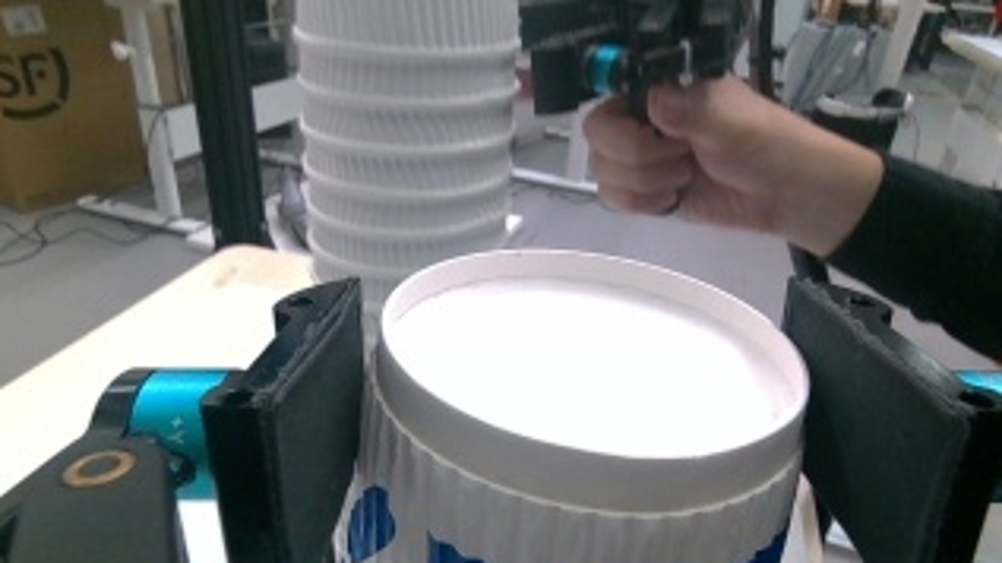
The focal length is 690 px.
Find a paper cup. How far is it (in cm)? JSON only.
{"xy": [561, 536], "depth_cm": 7.3}
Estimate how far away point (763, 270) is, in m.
2.314
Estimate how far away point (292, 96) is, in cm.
250.0
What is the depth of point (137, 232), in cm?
215.8
